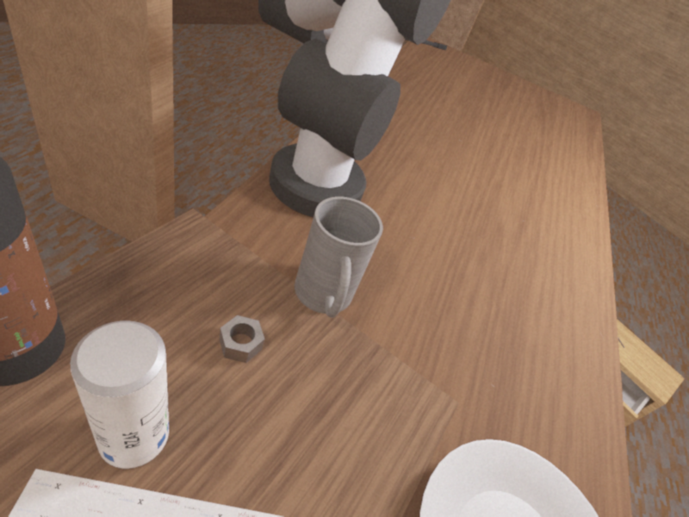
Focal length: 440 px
* **measured depth of the spot at (347, 15) (cm):** 49.5
* **the mug located at (337, 254) z distance from camera (cm):** 43.6
* **camera range to the nut located at (245, 329) (cm):** 45.2
* **depth of the can located at (123, 391) (cm):** 26.1
